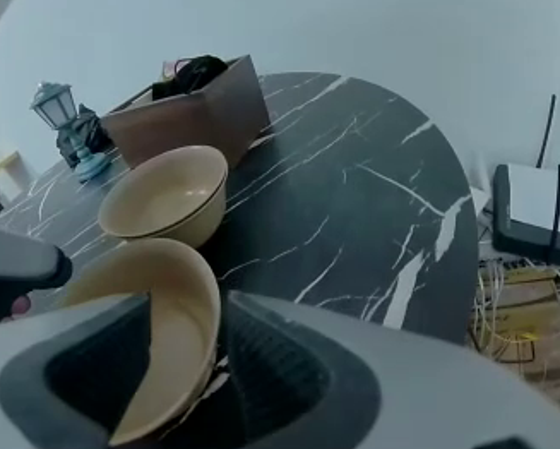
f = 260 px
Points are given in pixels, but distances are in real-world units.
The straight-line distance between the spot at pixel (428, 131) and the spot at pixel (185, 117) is 25 centimeters.
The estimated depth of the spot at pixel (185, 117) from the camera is 24 centimeters.
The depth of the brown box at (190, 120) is 24 centimeters.
